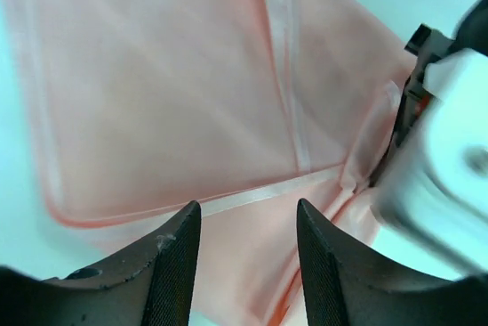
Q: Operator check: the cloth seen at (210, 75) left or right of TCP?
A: Left
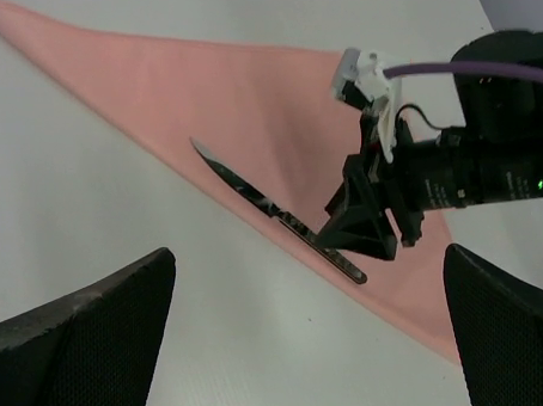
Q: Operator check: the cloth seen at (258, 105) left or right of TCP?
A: Left
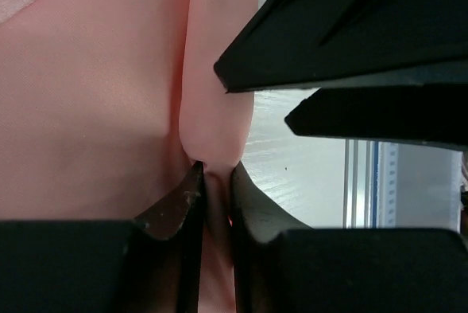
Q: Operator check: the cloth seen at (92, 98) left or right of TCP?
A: Left
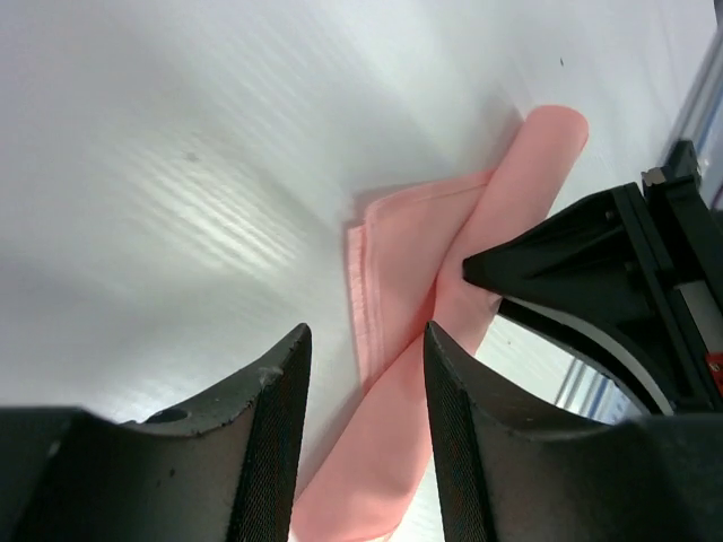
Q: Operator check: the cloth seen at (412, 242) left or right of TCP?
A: Right
